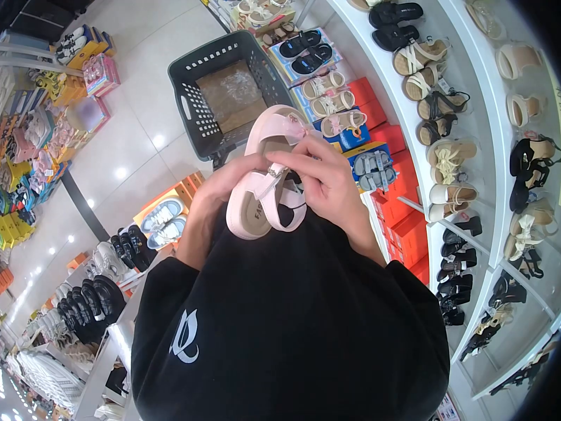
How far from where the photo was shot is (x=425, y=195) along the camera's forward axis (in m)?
0.74

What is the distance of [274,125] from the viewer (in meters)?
0.30

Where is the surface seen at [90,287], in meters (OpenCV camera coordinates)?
(-0.668, 0.285, 0.506)

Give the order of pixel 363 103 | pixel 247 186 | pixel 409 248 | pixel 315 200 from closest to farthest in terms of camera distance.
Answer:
pixel 315 200 → pixel 247 186 → pixel 363 103 → pixel 409 248

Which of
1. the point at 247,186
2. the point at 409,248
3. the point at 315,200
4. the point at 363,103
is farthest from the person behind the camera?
the point at 409,248

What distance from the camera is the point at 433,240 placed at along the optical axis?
0.83 m

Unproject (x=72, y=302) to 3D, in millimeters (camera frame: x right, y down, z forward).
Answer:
(-833, 391, 503)

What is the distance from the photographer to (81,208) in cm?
112.8

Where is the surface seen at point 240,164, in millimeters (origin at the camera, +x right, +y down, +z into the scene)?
(-51, -59, 269)

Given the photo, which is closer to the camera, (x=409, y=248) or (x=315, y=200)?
(x=315, y=200)

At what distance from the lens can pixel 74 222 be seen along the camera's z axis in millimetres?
1183

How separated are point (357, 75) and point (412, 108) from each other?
66.3 centimetres

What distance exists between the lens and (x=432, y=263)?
89.2 cm

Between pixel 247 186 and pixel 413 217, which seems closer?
pixel 247 186

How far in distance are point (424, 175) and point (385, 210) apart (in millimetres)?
566

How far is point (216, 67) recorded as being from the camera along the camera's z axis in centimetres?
88.5

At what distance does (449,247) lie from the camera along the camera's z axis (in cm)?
83.2

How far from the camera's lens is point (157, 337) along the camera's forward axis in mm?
200

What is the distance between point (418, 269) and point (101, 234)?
2374 millimetres

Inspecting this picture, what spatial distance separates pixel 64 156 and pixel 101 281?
1.13 metres

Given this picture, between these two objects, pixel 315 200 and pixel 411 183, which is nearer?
pixel 315 200

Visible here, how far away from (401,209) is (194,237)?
124.6 cm

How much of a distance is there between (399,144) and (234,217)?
121.3cm
